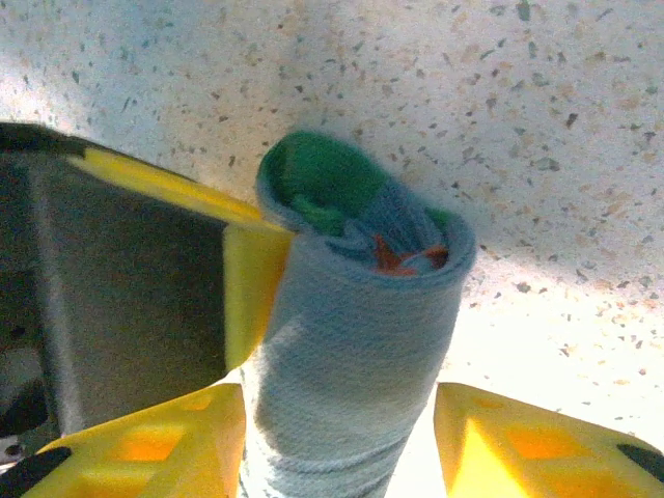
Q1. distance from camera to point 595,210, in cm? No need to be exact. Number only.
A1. 11

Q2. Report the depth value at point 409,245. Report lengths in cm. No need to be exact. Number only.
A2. 12

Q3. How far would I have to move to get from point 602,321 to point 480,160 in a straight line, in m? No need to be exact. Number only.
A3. 0.06

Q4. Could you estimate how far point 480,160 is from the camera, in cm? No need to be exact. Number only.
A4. 11

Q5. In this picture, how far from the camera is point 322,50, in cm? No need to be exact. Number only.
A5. 12

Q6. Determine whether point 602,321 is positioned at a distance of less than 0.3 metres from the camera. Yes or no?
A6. yes

